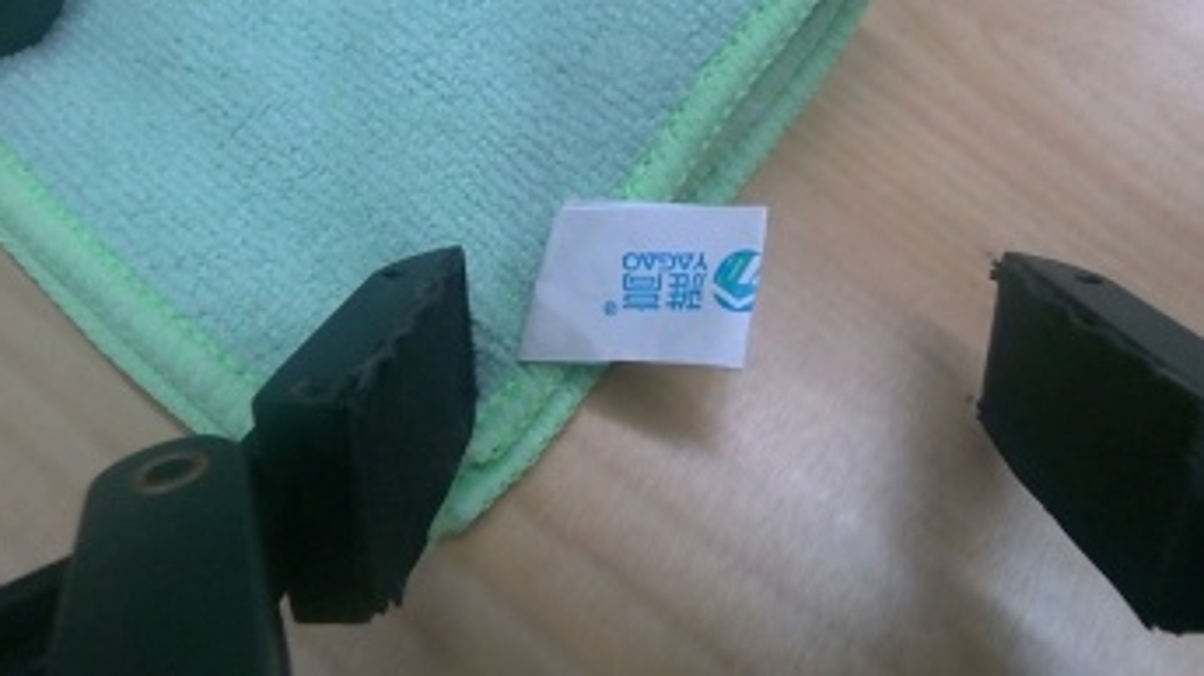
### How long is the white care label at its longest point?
Roughly 0.026 m.

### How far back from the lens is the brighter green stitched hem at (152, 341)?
Roughly 0.105 m.

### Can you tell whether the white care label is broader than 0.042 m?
Nope.

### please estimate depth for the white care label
Roughly 0.087 m.

